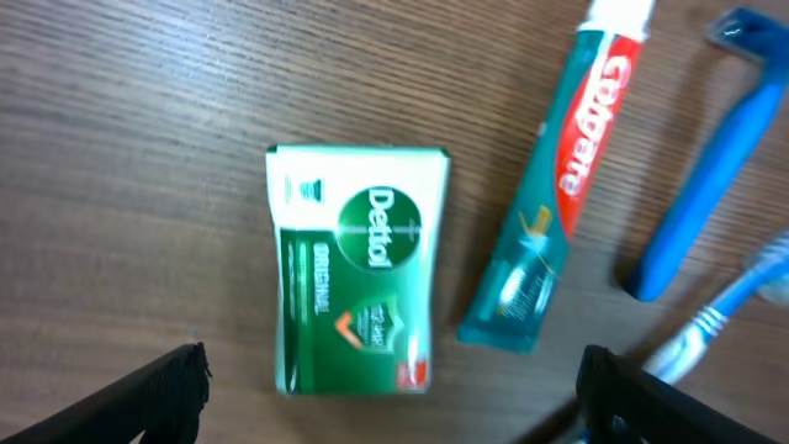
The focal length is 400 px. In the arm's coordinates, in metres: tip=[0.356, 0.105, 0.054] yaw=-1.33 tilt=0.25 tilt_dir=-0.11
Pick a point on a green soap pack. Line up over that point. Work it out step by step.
Green soap pack: at (354, 195)
Where the gripper would land: (383, 297)
Offset right in the image ≈ -0.010 m
Offset up in the image ≈ 0.035 m
Image right, in the arm's axes = (cos(yaw), sin(yaw)) = (cos(-1.33), sin(-1.33)) = (0.238, -0.971)
Image up, in the arm's axes = (-sin(yaw), cos(yaw)) = (0.971, 0.238)
Move = offset right · image right + offset up · image up = -0.010 · (0.238, -0.971) + 0.035 · (0.971, 0.238) = (0.032, 0.018) m
Target = tip + move = (0.356, 0.105) + (0.032, 0.018) = (0.388, 0.123) m
Length of the move = √(0.032² + 0.018²) = 0.037 m
Lined up to begin with (within 0.02 m)? 0.037 ≥ 0.02, so no
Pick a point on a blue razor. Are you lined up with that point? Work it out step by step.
Blue razor: at (746, 32)
Where the gripper would land: (383, 297)
Offset right in the image ≈ 0.136 m
Offset up in the image ≈ 0.092 m
Image right, in the arm's axes = (cos(yaw), sin(yaw)) = (cos(-1.33), sin(-1.33)) = (0.238, -0.971)
Image up, in the arm's axes = (-sin(yaw), cos(yaw)) = (0.971, 0.238)
Move = offset right · image right + offset up · image up = 0.136 · (0.238, -0.971) + 0.092 · (0.971, 0.238) = (0.122, -0.110) m
Target = tip + move = (0.356, 0.105) + (0.122, -0.110) = (0.478, -0.005) m
Length of the move = √(0.122² + (-0.110)²) = 0.164 m
Lined up (within 0.02 m)? 0.164 ≥ 0.02, so no
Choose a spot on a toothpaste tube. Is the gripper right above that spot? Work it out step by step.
Toothpaste tube: at (502, 321)
Where the gripper would land: (383, 297)
Offset right in the image ≈ 0.049 m
Offset up in the image ≈ -0.019 m
Image right, in the arm's axes = (cos(yaw), sin(yaw)) = (cos(-1.33), sin(-1.33)) = (0.238, -0.971)
Image up, in the arm's axes = (-sin(yaw), cos(yaw)) = (0.971, 0.238)
Move = offset right · image right + offset up · image up = 0.049 · (0.238, -0.971) + (-0.019) · (0.971, 0.238) = (-0.007, -0.052) m
Target = tip + move = (0.356, 0.105) + (-0.007, -0.052) = (0.349, 0.053) m
Length of the move = √((-0.007)² + (-0.052)²) = 0.052 m
Lined up (within 0.02 m)? 0.052 ≥ 0.02, so no
